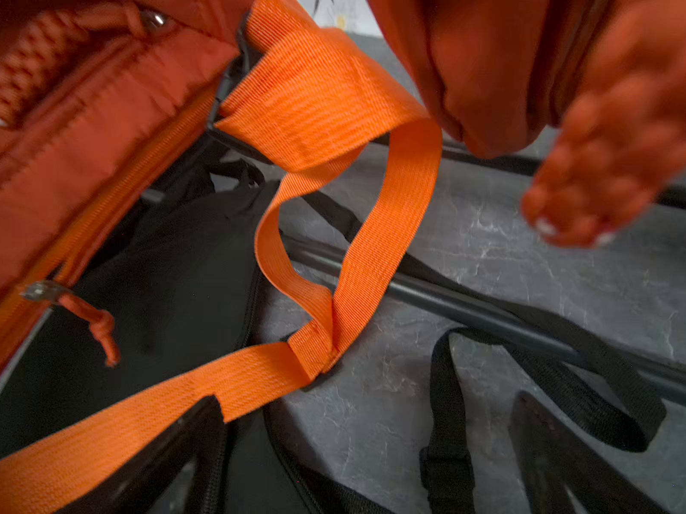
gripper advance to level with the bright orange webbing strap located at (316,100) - 2.8 inches.
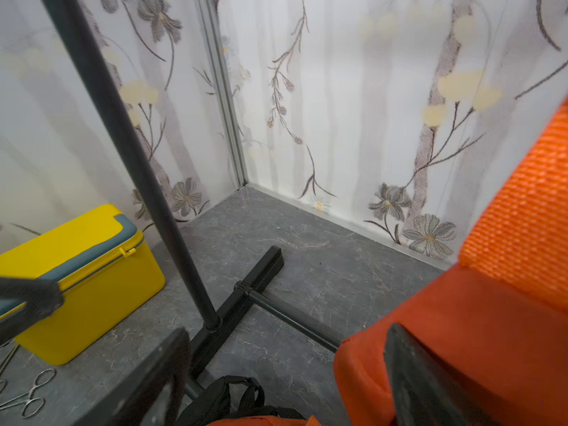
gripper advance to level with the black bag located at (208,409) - 3.8 inches.
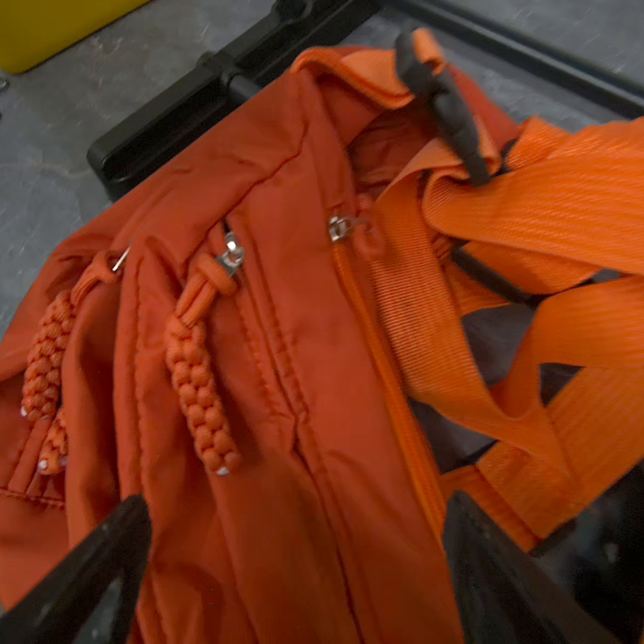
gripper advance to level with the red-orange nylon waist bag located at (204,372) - 1.6 inches.
